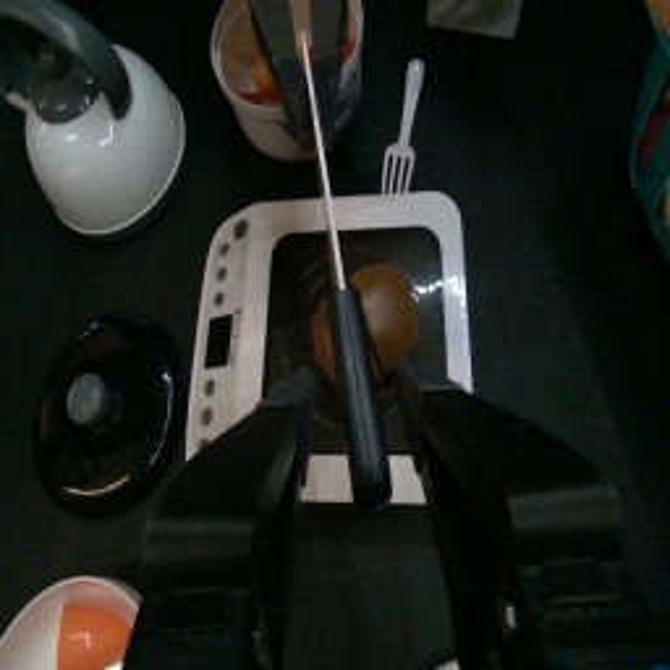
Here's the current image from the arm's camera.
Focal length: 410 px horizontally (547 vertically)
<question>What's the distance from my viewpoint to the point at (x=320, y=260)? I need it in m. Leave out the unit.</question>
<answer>0.286</answer>
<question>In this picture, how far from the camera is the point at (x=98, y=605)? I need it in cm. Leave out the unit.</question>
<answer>25.2</answer>
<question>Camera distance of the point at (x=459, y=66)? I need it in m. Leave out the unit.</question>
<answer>0.358</answer>
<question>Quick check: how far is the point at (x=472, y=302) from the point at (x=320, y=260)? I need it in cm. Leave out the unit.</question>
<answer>11.0</answer>
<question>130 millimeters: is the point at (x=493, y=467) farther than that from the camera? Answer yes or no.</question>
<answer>no</answer>
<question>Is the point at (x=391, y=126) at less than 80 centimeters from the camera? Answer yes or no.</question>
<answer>yes</answer>
